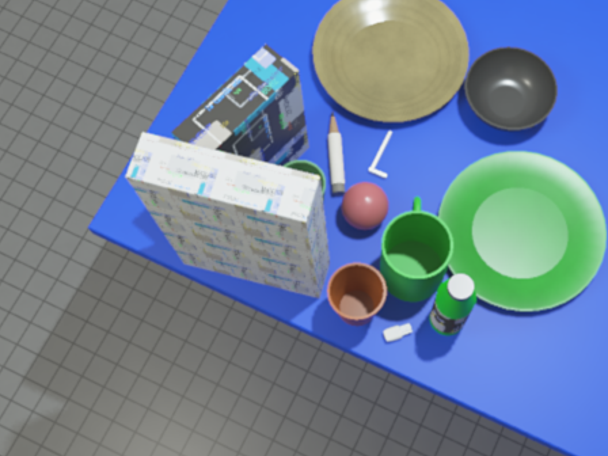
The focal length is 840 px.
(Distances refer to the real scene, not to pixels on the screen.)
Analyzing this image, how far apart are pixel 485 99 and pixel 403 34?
16.2cm

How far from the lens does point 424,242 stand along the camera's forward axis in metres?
1.159

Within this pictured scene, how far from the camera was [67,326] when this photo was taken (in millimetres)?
1869

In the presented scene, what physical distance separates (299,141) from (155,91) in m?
0.957

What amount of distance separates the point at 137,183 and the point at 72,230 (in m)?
1.096

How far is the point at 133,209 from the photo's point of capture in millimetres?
1212

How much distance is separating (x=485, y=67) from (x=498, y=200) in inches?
8.03

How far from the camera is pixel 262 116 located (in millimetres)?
1032

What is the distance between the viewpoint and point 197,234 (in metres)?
1.020

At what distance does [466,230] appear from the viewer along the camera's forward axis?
1.162 m

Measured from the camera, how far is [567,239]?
45.32 inches

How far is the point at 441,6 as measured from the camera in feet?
4.160

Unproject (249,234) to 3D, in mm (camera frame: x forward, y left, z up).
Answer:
(960, 62, -7)

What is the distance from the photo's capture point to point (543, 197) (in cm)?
117.5

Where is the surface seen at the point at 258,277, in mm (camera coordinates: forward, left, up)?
(1134, 60, -67)

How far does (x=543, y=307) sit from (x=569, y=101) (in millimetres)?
330

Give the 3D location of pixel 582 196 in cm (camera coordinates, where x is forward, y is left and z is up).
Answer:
(115.9, -39.5, 4.6)
